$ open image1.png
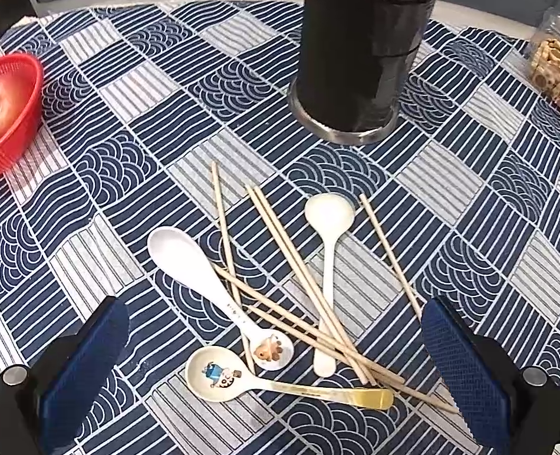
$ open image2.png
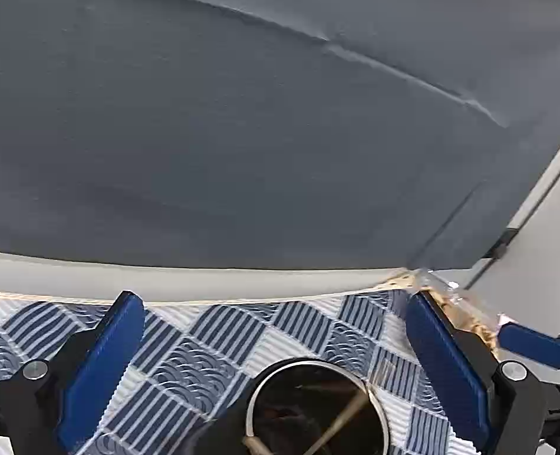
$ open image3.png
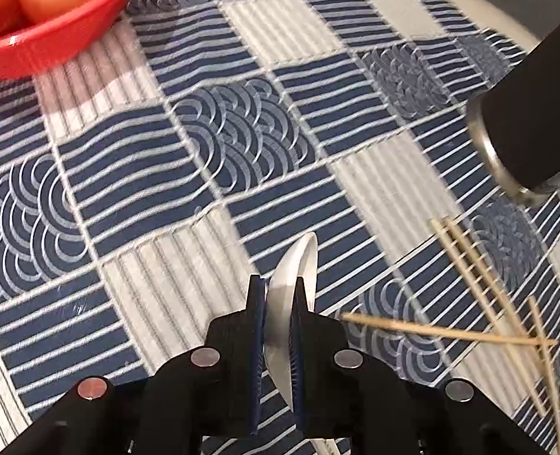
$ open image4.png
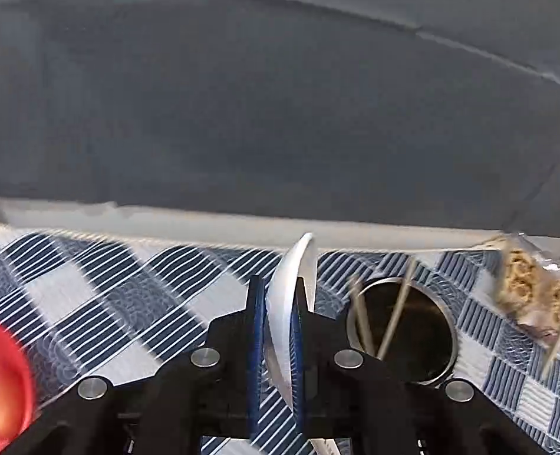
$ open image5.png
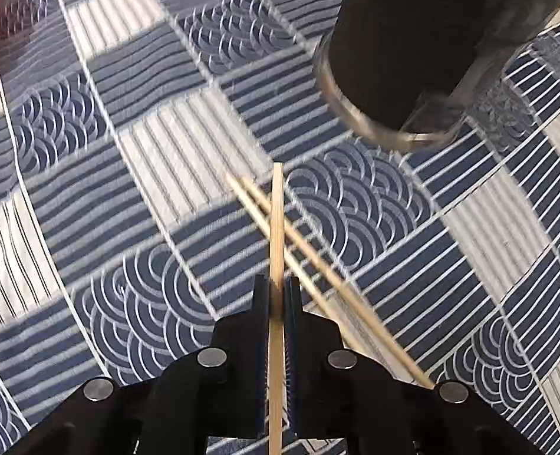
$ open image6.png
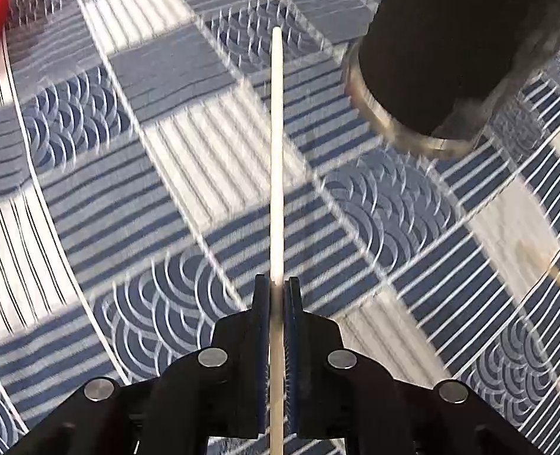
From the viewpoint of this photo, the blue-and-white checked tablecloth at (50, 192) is 190 mm away.
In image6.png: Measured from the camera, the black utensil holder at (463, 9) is 130 mm away.
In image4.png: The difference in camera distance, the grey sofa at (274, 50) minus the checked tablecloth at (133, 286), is -79 mm.
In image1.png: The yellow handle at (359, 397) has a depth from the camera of 247 mm.
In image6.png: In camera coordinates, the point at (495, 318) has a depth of 212 mm.
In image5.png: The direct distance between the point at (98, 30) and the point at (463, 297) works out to 326 mm.
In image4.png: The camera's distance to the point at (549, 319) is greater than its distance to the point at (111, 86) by 101 mm.
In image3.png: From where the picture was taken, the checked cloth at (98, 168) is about 176 mm away.
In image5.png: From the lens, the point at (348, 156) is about 220 mm away.
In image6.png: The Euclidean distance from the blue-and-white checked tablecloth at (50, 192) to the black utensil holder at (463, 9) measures 247 mm.
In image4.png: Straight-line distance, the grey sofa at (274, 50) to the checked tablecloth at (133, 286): 319 mm.
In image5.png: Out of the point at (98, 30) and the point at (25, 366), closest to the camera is the point at (25, 366).
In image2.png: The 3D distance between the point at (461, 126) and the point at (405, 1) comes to 199 mm.
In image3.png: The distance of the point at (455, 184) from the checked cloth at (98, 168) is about 234 mm.
